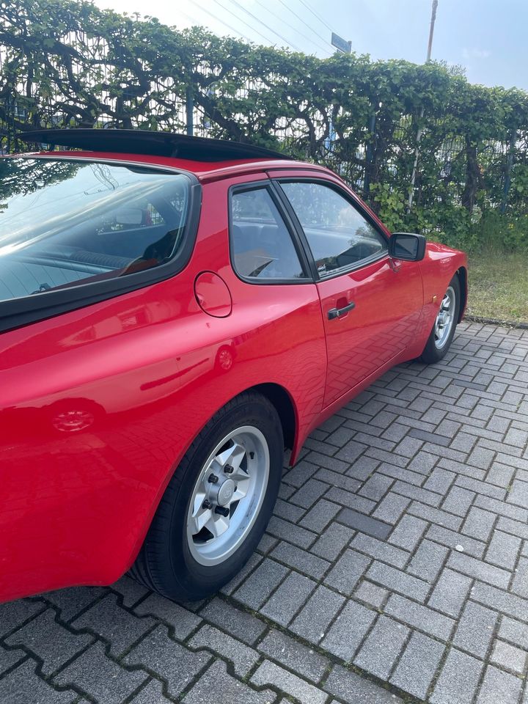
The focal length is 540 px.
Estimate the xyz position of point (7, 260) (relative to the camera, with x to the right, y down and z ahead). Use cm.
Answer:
(-85, -30, 179)

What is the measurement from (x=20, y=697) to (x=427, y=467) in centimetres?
229

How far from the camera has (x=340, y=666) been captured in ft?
6.22

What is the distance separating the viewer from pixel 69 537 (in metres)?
1.54

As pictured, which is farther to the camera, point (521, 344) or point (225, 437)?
point (521, 344)

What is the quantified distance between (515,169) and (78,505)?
929 cm

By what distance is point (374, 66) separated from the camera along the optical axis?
24.7ft

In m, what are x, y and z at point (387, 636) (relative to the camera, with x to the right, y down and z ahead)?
(0.46, 1.06, 2.01)

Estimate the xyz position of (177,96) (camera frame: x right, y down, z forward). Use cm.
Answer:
(-110, -324, 686)

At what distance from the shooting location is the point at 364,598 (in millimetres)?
2189

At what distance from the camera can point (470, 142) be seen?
847 centimetres

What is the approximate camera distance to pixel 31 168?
2438mm

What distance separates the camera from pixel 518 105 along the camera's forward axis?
8.55 metres

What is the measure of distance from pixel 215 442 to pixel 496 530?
5.11ft

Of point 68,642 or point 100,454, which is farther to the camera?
point 68,642

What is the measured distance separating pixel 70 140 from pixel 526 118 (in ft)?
26.8

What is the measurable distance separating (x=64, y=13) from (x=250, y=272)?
5.36 m

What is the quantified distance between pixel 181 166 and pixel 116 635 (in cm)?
185

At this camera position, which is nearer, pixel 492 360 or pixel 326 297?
pixel 326 297

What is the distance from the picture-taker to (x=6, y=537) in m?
1.39

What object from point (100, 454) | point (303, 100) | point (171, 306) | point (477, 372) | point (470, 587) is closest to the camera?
point (100, 454)

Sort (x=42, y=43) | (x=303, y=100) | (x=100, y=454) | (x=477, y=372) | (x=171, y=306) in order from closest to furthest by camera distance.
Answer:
1. (x=100, y=454)
2. (x=171, y=306)
3. (x=477, y=372)
4. (x=42, y=43)
5. (x=303, y=100)

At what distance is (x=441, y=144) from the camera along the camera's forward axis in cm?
838
